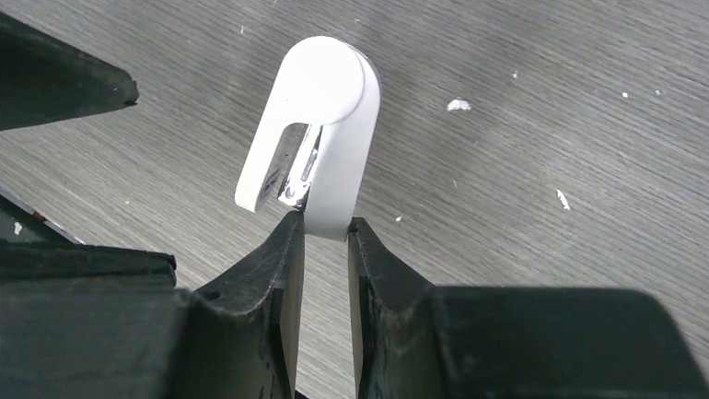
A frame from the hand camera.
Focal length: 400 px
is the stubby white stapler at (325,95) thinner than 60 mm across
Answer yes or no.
yes
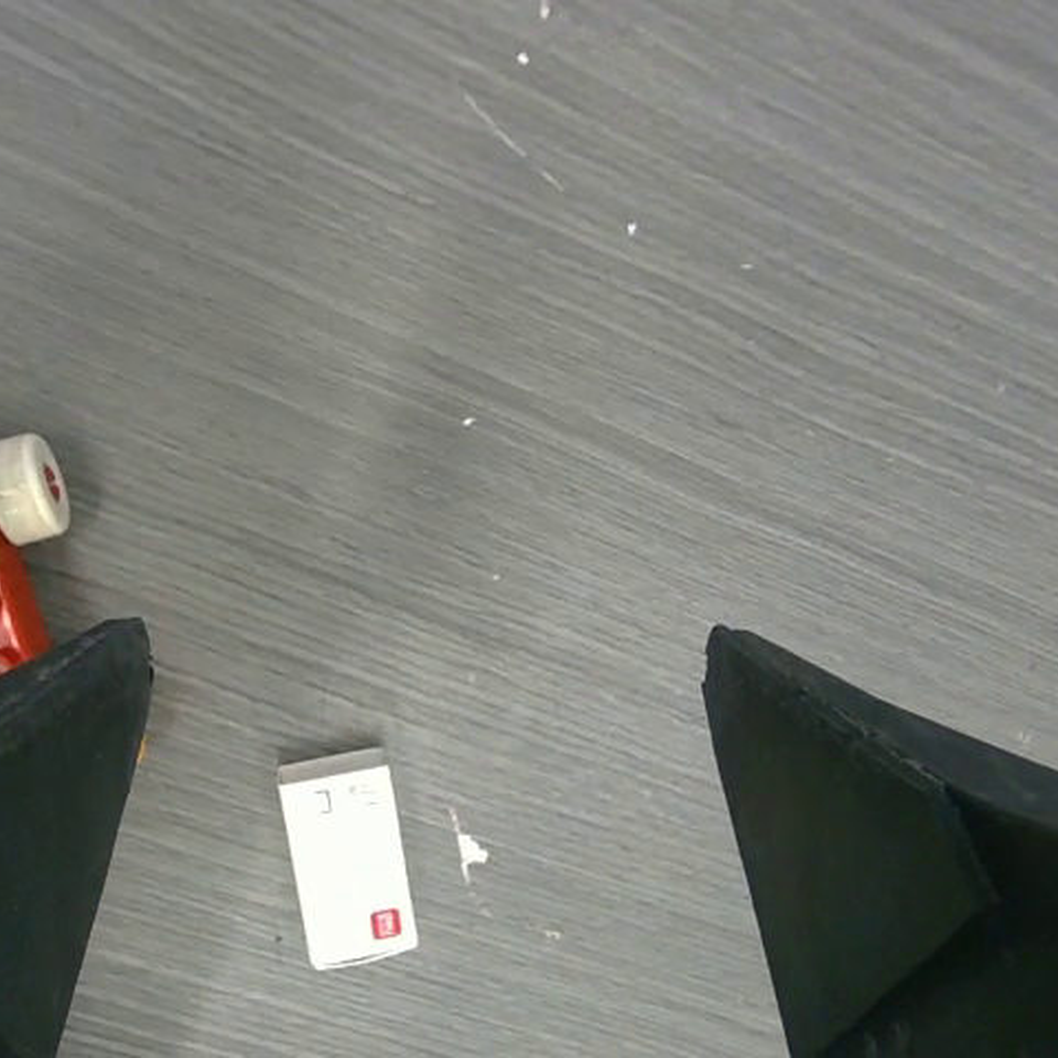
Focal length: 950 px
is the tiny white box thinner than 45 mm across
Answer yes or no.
yes
